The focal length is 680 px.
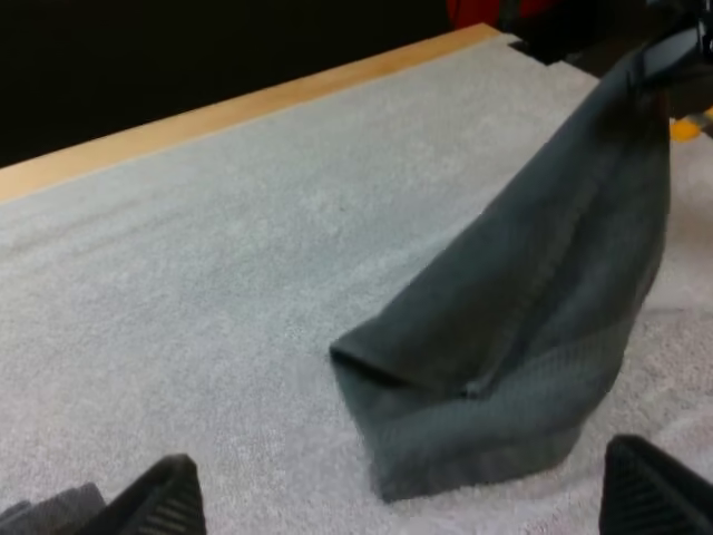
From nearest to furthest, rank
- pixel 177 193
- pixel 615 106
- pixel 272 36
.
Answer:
pixel 615 106, pixel 177 193, pixel 272 36

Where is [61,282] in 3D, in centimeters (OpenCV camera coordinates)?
(-21.2, 0.2, 46.9)

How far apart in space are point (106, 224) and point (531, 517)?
0.362 metres

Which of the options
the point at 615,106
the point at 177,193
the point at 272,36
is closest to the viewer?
the point at 615,106

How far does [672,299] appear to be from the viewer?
48.3cm

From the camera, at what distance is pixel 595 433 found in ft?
1.316

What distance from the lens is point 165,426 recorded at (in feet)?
1.297

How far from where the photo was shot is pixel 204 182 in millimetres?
555

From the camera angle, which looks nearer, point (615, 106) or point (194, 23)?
point (615, 106)

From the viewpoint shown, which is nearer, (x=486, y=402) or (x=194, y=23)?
(x=486, y=402)

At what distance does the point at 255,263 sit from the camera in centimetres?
49.2

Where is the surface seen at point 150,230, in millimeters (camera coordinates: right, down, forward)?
(-165, -37, 510)

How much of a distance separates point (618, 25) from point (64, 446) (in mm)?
739

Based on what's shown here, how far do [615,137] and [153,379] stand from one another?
0.302m

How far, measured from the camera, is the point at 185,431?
0.394 metres

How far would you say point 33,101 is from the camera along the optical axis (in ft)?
2.270

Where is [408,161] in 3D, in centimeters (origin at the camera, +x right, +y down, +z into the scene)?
(3.2, -10.3, 59.1)

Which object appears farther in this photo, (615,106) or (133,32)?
(133,32)

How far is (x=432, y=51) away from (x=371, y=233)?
33.0 centimetres

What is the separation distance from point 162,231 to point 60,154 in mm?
146

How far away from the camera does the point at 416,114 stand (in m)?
0.651

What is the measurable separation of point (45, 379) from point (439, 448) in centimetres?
24.0

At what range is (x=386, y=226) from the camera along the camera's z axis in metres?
0.528
